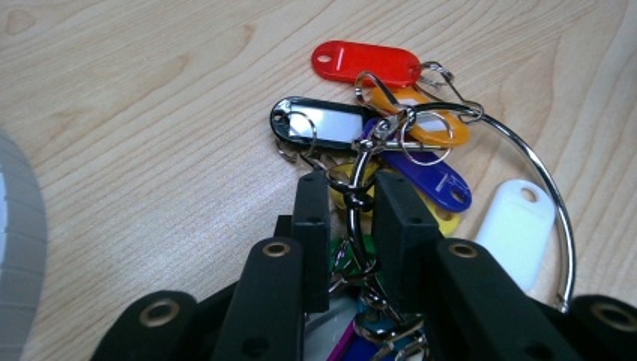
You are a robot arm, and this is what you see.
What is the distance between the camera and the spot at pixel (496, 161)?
roughly 13.1 cm
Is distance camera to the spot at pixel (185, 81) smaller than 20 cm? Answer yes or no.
yes
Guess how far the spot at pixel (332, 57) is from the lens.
roughly 14.1 cm
